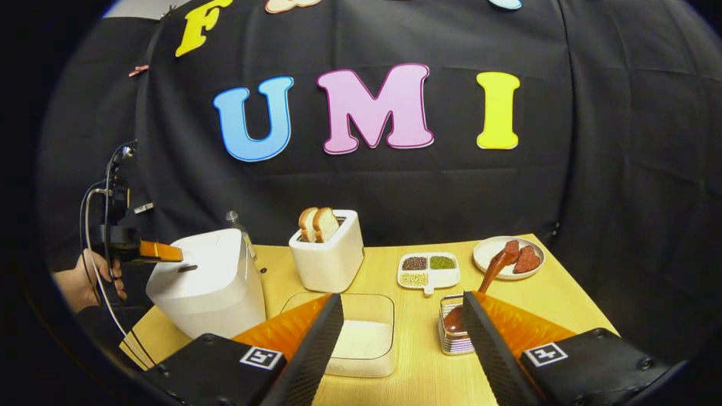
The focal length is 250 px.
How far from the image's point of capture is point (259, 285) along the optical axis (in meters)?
0.513

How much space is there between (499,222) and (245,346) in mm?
936

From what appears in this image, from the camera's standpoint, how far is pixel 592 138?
0.569m

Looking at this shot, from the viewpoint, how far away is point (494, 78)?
24.95 inches

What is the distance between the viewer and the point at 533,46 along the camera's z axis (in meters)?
0.558

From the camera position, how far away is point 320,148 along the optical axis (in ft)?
2.535

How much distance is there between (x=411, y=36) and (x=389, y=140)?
0.408 metres

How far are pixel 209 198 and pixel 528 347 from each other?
99.0cm

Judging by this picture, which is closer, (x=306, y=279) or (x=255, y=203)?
(x=306, y=279)

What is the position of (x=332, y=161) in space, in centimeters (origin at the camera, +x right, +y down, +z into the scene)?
(-9.5, -14.9, 78.7)

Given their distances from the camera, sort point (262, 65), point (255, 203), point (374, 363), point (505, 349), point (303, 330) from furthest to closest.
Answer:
1. point (255, 203)
2. point (262, 65)
3. point (374, 363)
4. point (303, 330)
5. point (505, 349)

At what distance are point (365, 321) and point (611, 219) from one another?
0.871 m

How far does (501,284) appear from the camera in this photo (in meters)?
0.489

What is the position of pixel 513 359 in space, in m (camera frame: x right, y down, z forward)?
(0.053, 0.070, 0.062)

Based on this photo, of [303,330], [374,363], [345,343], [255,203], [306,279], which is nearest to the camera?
[303,330]

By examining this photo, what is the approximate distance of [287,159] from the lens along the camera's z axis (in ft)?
2.599

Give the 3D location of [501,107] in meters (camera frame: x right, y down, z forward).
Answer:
(0.460, -0.361, 0.670)

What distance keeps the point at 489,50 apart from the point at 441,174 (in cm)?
53.4

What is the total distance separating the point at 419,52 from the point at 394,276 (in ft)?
2.487

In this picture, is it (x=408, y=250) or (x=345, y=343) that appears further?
(x=408, y=250)

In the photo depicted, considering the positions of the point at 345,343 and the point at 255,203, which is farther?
the point at 255,203

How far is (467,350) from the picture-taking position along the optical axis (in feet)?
1.054

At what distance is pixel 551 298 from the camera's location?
0.389m
